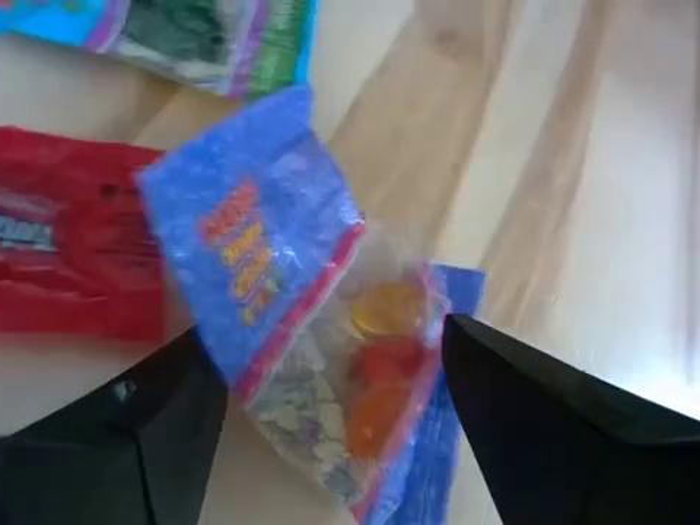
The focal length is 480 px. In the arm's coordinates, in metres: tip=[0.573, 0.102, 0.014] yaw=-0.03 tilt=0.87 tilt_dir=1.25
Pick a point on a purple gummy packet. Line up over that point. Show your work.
Purple gummy packet: pixel (308, 315)
Going straight down, the gripper lands at: (349, 339)
Gap right in the picture: about -0.012 m
Gap up in the picture: about 0.002 m
Picture right, in the arm's axes = (cos(yaw), sin(yaw)) = (cos(-0.03), sin(-0.03)) = (1.000, -0.030)
Picture up, in the arm's axes = (-sin(yaw), cos(yaw)) = (0.030, 1.000)
Move = gap right * picture right + gap up * picture up = -0.012 * (1.000, -0.030) + 0.002 * (0.030, 1.000) = (-0.012, 0.002) m
Target = tip + move = (0.573, 0.102) + (-0.012, 0.002) = (0.561, 0.104) m
Length of the move = sqrt((-0.012)^2 + 0.002^2) = 0.012 m
Lined up before moving (within 0.02 m)? 0.012 < 0.02, so yes
